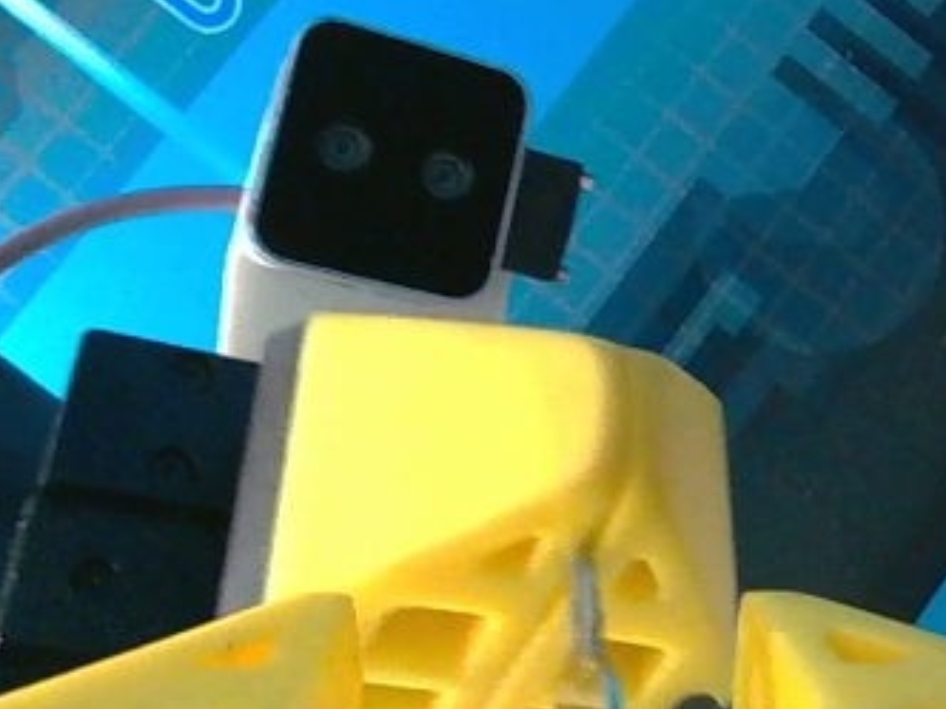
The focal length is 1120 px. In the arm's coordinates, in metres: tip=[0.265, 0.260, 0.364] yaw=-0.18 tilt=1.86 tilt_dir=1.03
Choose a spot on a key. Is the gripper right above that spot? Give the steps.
Key: pixel (582, 696)
Going straight down, the gripper lands at: (545, 647)
Gap right in the picture ≈ -0.006 m (measured parallel to the ground, though from here the point appears right of the landing spot)
Gap up in the picture ≈ 0.015 m (measured parallel to the ground, though from here the point appears below the landing spot)
Picture right, in the arm's axes = (cos(yaw), sin(yaw)) = (cos(-0.18), sin(-0.18)) = (0.984, -0.179)
Picture up, in the arm's axes = (-sin(yaw), cos(yaw)) = (0.179, 0.984)
Move = gap right · picture right + gap up · picture up = -0.006 · (0.984, -0.179) + 0.015 · (0.179, 0.984) = (-0.003, 0.016) m
Target = tip + move = (0.265, 0.260) + (-0.003, 0.016) = (0.262, 0.276) m
Distance to move = √((-0.003)² + 0.016²) = 0.016 m
Lined up (within 0.02 m)? 0.016 < 0.02, so yes
